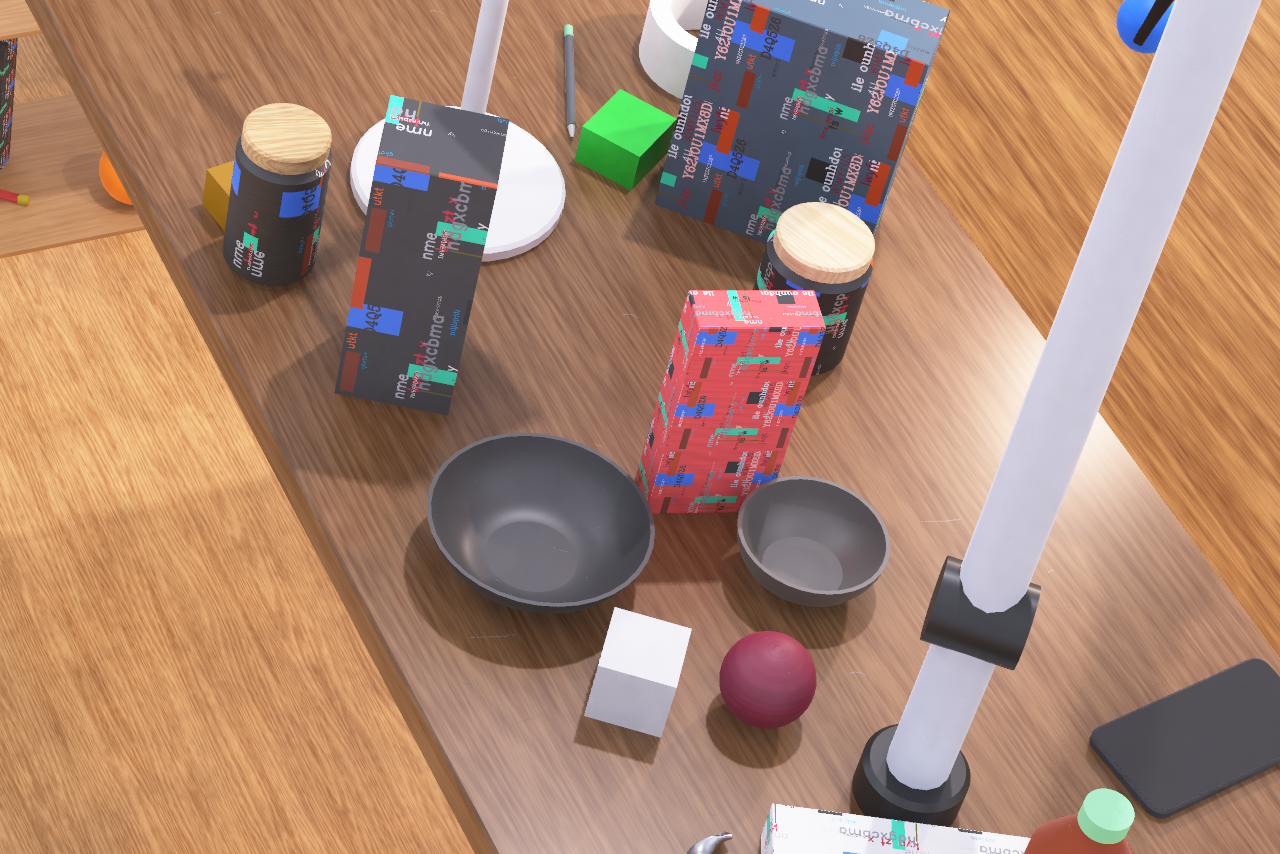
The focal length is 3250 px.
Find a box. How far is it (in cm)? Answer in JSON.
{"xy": [420, 254], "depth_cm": 211.4}
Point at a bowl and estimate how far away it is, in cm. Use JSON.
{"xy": [540, 522], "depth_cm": 216.2}
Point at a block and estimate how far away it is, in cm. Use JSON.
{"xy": [625, 139], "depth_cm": 240.0}
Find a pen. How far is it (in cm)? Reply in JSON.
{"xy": [570, 80], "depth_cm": 247.6}
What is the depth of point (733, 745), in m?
2.067
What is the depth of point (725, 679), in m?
2.055
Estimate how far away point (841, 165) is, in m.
2.331
